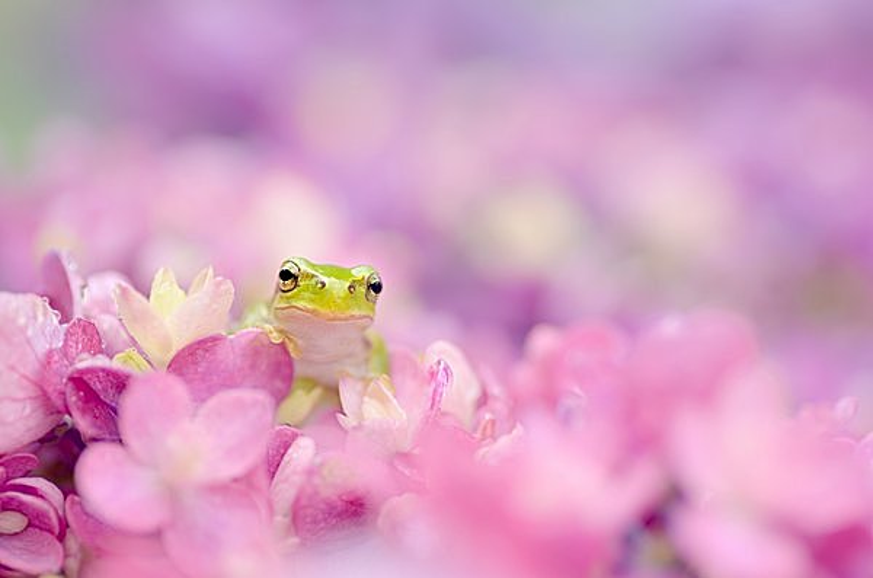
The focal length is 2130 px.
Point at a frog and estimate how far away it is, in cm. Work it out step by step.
Position in the image: (323, 329)
Edge pixels: (304, 420), (328, 264)
Apparent span = √((328 - 304)² + (420 - 264)²) = 158 px
Physical span ≈ 1.9 cm
Depth = focal length × physical span / apparent span = 2130 × 1.9 / 158 = 25.6 cm
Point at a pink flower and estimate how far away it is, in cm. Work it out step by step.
Position in the image: (170, 450)
Edge pixels: (82, 498), (269, 398)
Apparent span = √((269 - 82)² + (498 - 398)²) = 212 px
Physical span ≈ 2.1 cm
Depth = focal length × physical span / apparent span = 2130 × 2.1 / 212 = 21.1 cm
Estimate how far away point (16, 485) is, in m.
0.22
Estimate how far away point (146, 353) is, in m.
0.23
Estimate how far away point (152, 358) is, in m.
0.23
